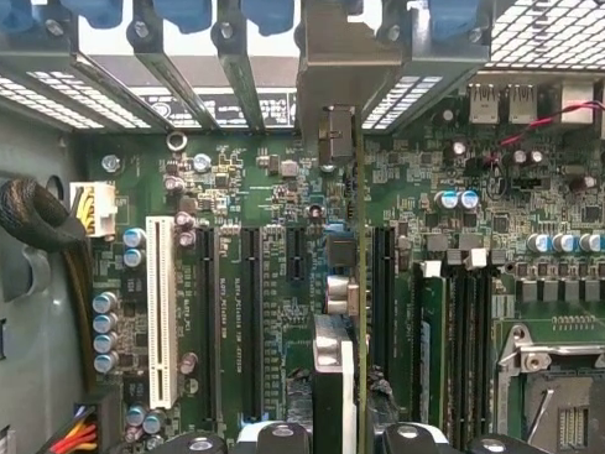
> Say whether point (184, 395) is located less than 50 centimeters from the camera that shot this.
yes
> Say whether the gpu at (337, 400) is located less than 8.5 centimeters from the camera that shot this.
no
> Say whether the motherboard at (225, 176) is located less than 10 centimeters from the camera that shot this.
no
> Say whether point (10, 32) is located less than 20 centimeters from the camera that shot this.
yes
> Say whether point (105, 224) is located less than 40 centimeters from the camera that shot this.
yes
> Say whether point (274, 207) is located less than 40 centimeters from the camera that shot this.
yes
